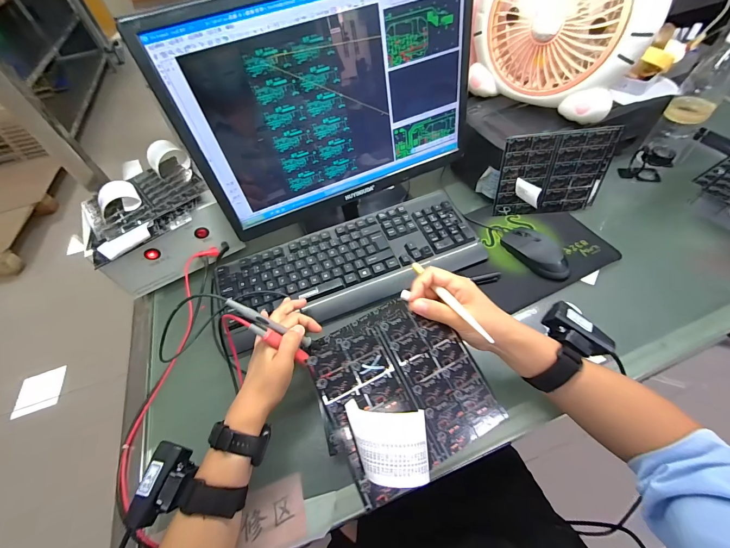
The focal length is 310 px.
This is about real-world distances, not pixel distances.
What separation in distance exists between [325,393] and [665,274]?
73.0 centimetres

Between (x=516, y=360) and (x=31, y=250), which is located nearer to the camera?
(x=516, y=360)

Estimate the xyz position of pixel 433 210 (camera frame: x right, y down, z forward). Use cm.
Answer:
(12.2, -11.4, 55.7)

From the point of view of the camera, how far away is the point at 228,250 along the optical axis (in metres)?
0.560

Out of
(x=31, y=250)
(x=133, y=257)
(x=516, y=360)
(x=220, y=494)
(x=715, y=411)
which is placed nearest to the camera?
(x=220, y=494)

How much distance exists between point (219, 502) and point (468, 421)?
9.97 inches

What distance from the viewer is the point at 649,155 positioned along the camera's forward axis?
59.2cm

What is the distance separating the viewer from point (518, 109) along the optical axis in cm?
58.5

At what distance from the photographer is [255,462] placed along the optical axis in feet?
1.083

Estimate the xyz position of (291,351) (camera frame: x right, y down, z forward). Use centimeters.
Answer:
(-8.3, 8.8, 35.3)

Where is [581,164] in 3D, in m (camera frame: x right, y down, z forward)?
(0.366, -0.185, 0.525)

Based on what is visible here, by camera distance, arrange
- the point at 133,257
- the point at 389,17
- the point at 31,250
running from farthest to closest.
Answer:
the point at 31,250, the point at 133,257, the point at 389,17

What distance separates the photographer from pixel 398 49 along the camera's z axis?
437 millimetres

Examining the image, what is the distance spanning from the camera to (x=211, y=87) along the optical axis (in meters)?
0.767

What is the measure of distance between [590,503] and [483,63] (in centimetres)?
79.0

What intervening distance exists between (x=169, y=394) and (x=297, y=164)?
384 mm

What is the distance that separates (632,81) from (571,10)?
0.602ft

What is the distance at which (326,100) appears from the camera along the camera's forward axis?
441 millimetres

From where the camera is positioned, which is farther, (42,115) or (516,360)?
(42,115)

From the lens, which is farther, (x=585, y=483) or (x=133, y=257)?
(x=585, y=483)

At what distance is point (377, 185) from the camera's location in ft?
1.805

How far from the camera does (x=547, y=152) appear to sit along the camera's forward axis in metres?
0.510

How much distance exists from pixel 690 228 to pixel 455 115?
1.550ft
